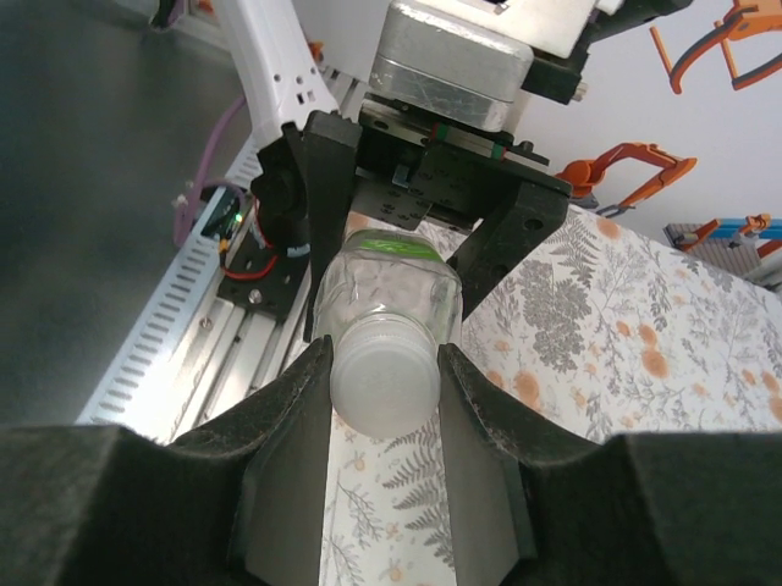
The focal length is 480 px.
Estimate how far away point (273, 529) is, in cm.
7.0
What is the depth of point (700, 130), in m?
0.655
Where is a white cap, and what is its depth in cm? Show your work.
Position in the image: (384, 371)
Opposite edges: (385, 314), (385, 437)
Size in the image = 437 - 314 = 123 px
Physical size ≈ 3.8 cm
Distance = focal length * physical size / size in the image = 480 * 3.8 / 123 = 14.8 cm
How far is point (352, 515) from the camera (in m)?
0.394
